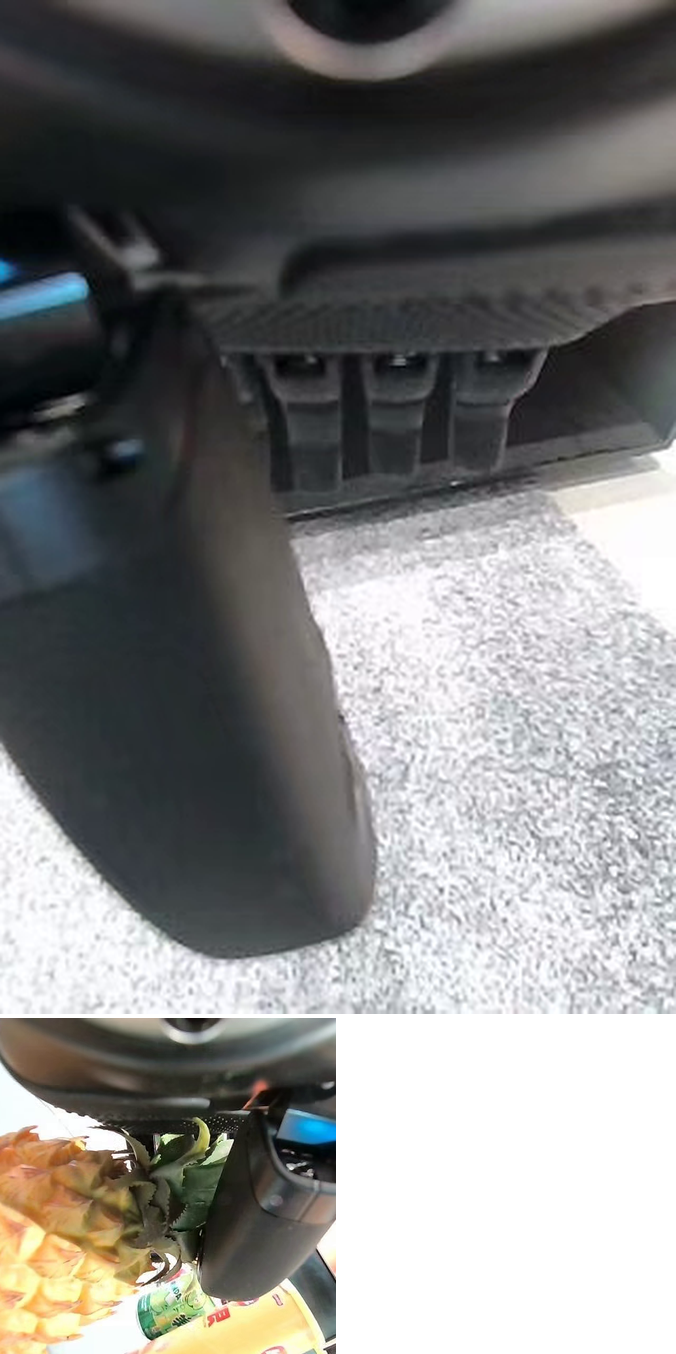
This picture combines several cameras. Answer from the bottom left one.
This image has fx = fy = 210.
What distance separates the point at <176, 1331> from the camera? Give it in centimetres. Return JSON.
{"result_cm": 22.8}
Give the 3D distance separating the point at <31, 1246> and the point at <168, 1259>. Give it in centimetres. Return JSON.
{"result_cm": 5.2}
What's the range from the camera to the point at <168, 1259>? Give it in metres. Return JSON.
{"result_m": 0.097}
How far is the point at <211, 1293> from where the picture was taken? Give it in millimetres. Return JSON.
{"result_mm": 88}
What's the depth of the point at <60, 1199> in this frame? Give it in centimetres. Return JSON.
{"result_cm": 8.2}
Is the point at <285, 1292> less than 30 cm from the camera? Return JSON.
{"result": true}
